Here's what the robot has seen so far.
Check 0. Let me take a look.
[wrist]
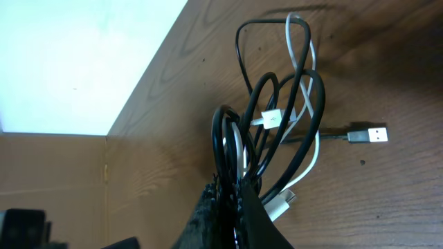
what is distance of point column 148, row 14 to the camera roughly 514 millimeters
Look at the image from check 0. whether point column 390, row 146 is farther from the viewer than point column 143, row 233 no
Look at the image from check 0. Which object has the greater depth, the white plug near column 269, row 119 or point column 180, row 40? point column 180, row 40
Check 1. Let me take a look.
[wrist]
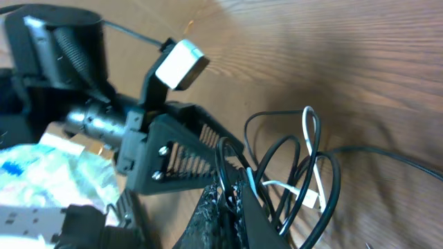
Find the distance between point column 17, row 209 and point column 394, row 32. roughly 580 millimeters
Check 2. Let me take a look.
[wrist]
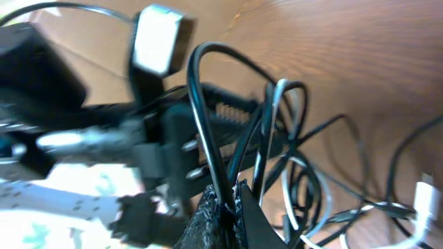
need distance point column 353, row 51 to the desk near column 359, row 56 roughly 17 millimeters
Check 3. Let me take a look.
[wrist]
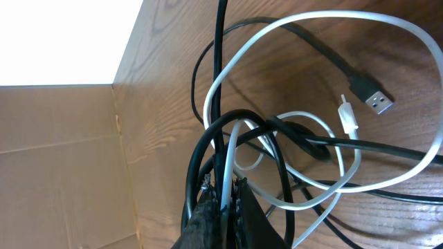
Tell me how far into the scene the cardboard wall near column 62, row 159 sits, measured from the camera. roughly 776 millimeters
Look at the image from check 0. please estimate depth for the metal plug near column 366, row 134 roughly 199 millimeters
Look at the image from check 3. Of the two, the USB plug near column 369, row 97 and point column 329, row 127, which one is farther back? point column 329, row 127
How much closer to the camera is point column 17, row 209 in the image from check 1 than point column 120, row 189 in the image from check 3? 516 millimeters
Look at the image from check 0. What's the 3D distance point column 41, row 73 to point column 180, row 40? roughly 425 millimeters
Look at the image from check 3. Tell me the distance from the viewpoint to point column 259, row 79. roughly 261 millimeters
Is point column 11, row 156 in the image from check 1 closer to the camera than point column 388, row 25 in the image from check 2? no
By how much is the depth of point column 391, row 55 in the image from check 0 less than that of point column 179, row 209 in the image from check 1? 247 millimeters
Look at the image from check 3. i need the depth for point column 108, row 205 roughly 815 millimeters
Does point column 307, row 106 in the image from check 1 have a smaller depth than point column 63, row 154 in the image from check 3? yes
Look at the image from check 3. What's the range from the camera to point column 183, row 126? roughly 439 millimeters
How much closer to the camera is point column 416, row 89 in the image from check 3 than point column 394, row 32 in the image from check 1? 132 millimeters
